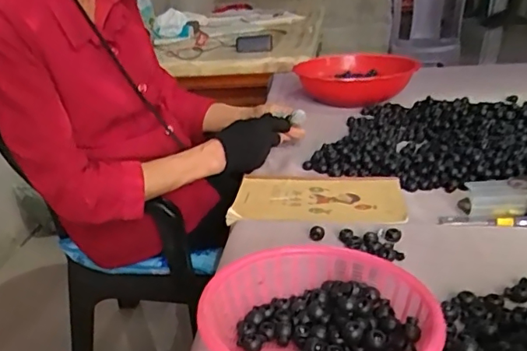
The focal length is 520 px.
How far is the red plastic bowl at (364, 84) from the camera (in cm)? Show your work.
Opposite edges: (292, 68), (419, 68)
Real span ~ 26.0 cm
Span in pixels = 419 - 292 = 127 px
Distance from the camera = focal length * real span / span in pixels = 520 * 26.0 / 127 = 106.5 cm
